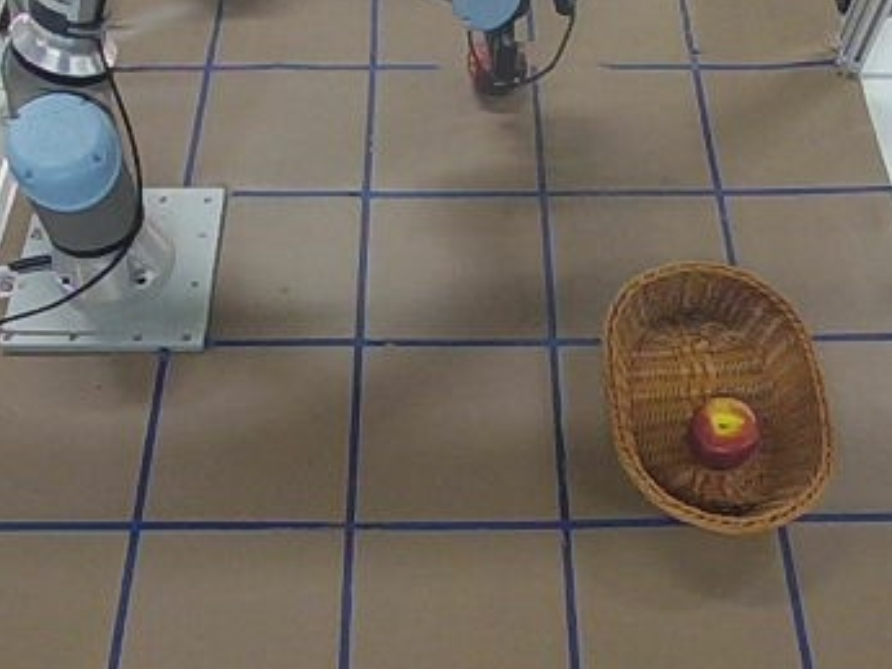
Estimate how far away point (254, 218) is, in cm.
127.8
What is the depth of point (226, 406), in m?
1.14
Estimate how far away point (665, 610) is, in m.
1.01
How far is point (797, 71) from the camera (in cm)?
140.3
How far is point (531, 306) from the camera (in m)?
1.21
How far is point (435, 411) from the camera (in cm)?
113.3
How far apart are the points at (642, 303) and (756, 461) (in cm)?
23.0
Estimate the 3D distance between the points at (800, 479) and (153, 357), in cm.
76.7
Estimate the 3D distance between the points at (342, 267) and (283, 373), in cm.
16.9
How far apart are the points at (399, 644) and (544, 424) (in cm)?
30.4
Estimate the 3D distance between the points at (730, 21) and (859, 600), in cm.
90.7
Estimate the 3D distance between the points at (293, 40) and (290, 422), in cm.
65.6
